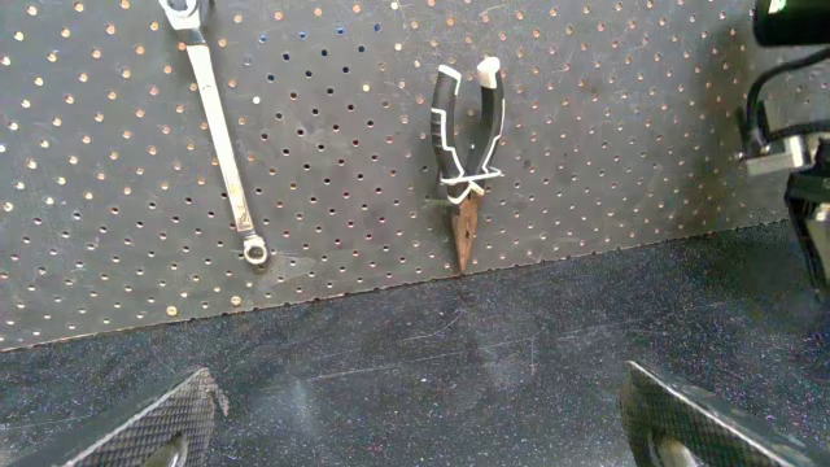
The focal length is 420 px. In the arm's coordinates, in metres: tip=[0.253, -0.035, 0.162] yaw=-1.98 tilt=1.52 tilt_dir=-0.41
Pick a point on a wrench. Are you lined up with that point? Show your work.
Wrench: pixel (222, 123)
Going straight down, the gripper lands: below the picture
Offset right in the picture ≈ -0.141 m
Offset up in the picture ≈ 0.214 m
Picture right, in the arm's axes = (cos(yaw), sin(yaw)) = (cos(-1.98), sin(-1.98)) = (-0.398, -0.917)
Picture up, in the arm's axes = (-sin(yaw), cos(yaw)) = (0.917, -0.398)
Move = offset right × picture right + offset up × picture up = -0.141 × (-0.398, -0.917) + 0.214 × (0.917, -0.398) = (0.252, 0.044) m
New position = tip + move = (0.253, -0.035) + (0.252, 0.044) = (0.505, 0.009) m
Length of the move = √(0.252² + 0.044²) = 0.256 m
Lined up (within 0.02 m)? 0.256 ≥ 0.02, so no
